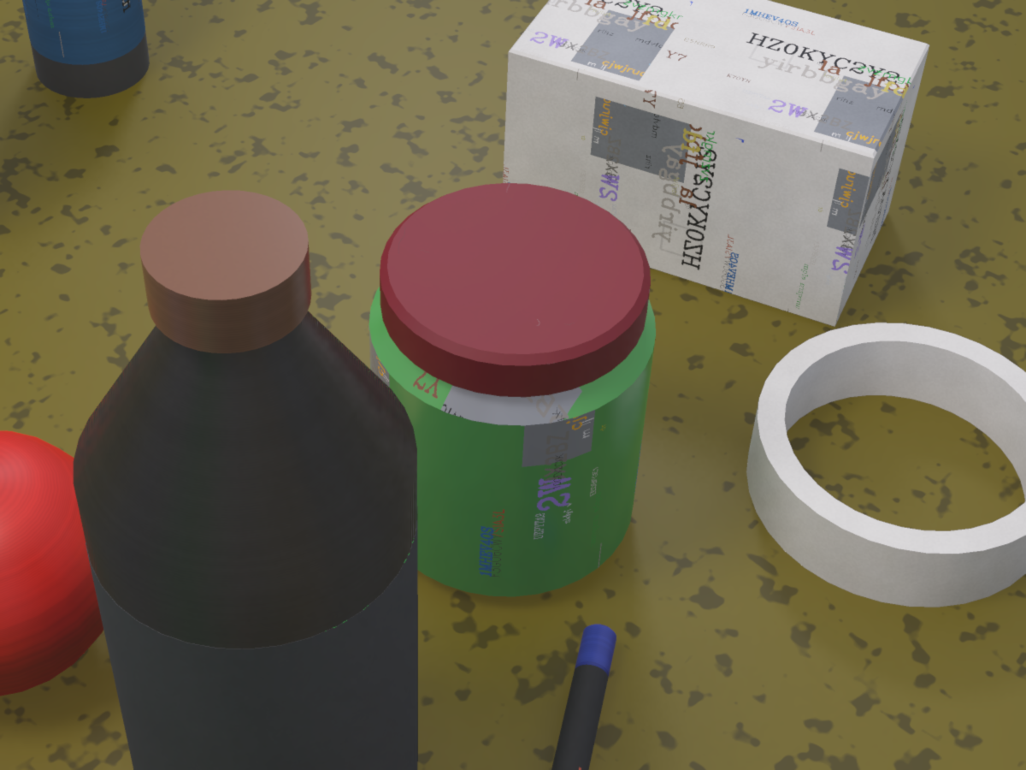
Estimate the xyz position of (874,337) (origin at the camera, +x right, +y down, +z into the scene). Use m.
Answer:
(0.111, -0.015, 0.542)

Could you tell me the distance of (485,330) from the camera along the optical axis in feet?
1.43

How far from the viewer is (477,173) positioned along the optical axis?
2.064 ft

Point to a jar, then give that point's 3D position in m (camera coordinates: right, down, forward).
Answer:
(517, 381), at (0.001, -0.001, 0.433)

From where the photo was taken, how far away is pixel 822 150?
53.5 cm

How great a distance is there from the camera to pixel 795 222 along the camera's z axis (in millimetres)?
557

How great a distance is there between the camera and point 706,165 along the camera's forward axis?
0.56m

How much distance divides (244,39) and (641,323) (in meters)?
0.29

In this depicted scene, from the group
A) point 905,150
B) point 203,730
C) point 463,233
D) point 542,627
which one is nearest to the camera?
point 203,730

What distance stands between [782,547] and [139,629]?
8.76 inches

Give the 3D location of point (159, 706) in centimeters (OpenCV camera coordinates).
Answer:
(-7.4, 6.7, 36.9)

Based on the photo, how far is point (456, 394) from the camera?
44.1cm

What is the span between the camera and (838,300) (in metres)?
0.57

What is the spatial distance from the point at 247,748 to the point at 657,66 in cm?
27.6

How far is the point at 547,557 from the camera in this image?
48.0cm

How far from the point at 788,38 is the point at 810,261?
0.240 feet

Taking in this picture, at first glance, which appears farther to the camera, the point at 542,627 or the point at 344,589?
the point at 542,627

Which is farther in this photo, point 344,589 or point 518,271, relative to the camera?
point 518,271
